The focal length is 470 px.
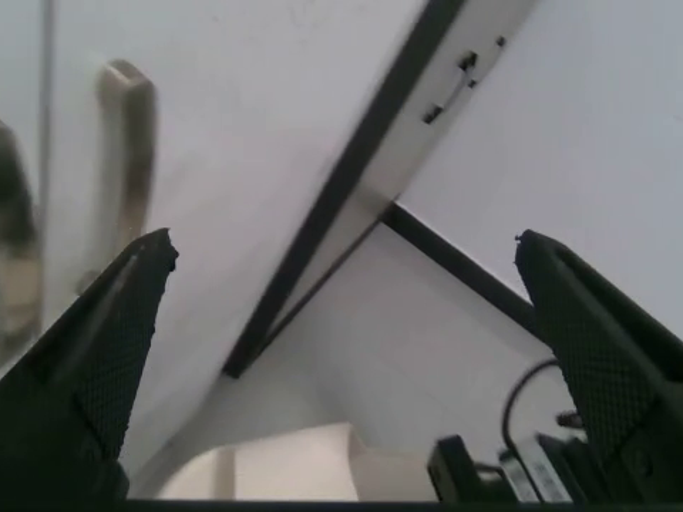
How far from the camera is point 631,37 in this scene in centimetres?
83.1

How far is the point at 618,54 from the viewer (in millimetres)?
851

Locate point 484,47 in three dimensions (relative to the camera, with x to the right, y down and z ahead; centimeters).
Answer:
(20.0, -29.5, 66.9)

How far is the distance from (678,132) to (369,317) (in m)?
0.70

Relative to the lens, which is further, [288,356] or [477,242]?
[477,242]

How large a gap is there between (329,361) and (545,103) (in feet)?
2.24

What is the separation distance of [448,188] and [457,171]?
0.157ft

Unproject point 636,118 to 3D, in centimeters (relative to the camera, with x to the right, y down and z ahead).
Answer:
(54.5, -25.5, 89.1)

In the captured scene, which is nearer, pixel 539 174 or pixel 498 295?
pixel 539 174

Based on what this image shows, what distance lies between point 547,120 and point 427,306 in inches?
21.04

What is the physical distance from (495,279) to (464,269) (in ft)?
0.27

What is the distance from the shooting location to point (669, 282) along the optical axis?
101.6 centimetres

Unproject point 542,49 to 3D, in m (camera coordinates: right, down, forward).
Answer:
(0.375, -0.389, 0.893)

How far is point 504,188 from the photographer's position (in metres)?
1.07

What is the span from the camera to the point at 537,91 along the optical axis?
93.6cm

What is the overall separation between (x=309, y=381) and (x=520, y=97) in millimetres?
710

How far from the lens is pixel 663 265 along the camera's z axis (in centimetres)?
100.3

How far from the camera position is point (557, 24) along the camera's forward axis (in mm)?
864

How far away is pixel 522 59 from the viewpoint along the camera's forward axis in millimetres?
916

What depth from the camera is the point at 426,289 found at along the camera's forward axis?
4.243 feet
